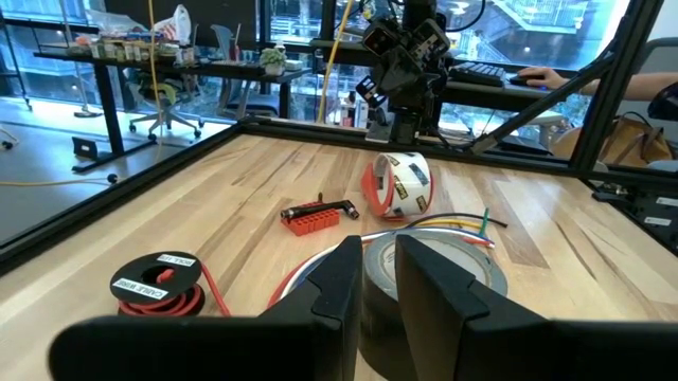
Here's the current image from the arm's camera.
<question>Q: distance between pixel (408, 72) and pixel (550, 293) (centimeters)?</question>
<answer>The distance is about 37.9 cm.</answer>
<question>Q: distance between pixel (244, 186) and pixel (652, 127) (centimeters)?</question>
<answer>The distance is about 138.5 cm.</answer>
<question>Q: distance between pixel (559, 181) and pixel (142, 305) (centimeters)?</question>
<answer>The distance is about 72.0 cm.</answer>
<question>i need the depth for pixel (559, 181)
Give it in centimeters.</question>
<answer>It's roughly 67.0 cm from the lens.</answer>
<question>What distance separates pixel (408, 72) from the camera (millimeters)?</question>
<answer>556 mm or so.</answer>
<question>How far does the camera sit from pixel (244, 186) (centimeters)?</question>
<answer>The depth is 52.9 cm.</answer>
